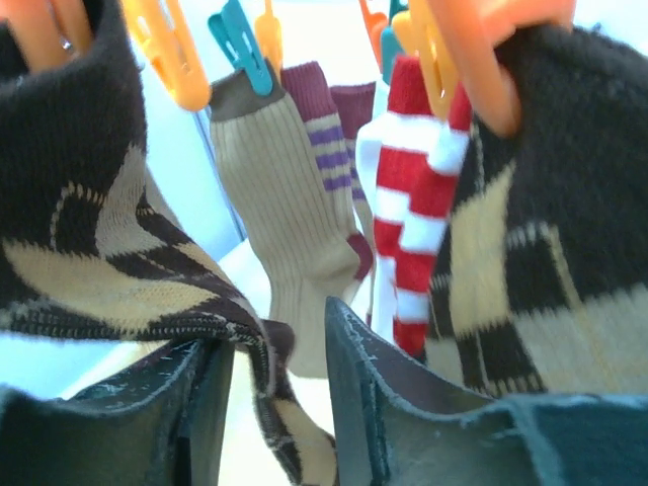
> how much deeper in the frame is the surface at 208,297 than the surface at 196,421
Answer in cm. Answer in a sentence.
Seen from the camera, the surface at 208,297 lies further off than the surface at 196,421 by about 2.7 cm.
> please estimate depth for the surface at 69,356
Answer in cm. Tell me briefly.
The depth at the surface at 69,356 is 69.2 cm.
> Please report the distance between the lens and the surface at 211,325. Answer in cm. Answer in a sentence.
From the viewpoint of this photo, the surface at 211,325 is 10.5 cm away.
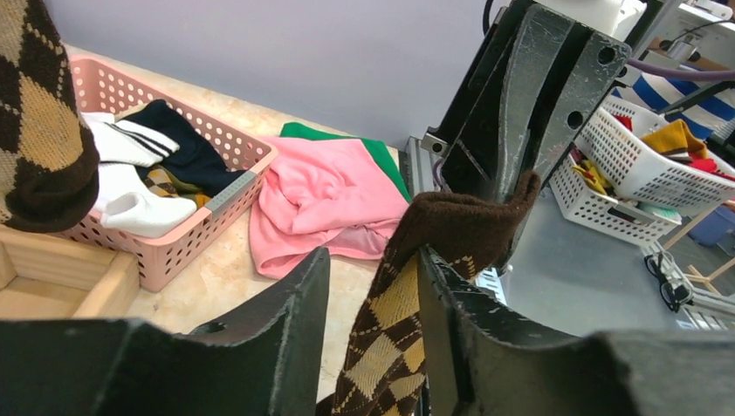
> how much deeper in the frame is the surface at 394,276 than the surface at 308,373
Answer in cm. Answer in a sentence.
Seen from the camera, the surface at 394,276 lies further off than the surface at 308,373 by about 4.4 cm.
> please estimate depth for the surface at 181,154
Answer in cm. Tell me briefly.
The depth at the surface at 181,154 is 47.3 cm.
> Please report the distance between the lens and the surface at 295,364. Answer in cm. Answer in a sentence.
From the viewpoint of this photo, the surface at 295,364 is 8.4 cm away.
